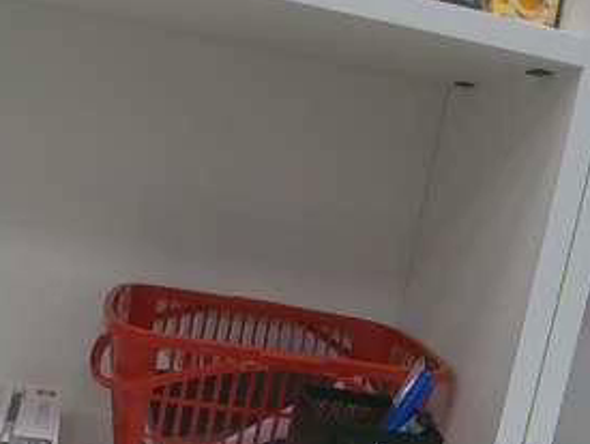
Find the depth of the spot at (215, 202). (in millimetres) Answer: I'd estimate 717 mm.
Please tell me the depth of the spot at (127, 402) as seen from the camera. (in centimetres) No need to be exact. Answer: Estimated at 55 cm.
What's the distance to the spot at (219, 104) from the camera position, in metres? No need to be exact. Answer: Somewhere near 0.71 m.
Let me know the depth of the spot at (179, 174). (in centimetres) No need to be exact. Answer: It's 71 cm away.
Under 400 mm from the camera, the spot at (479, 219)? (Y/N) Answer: N
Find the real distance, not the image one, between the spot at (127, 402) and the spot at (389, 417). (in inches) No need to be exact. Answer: Around 7 in, point to point.
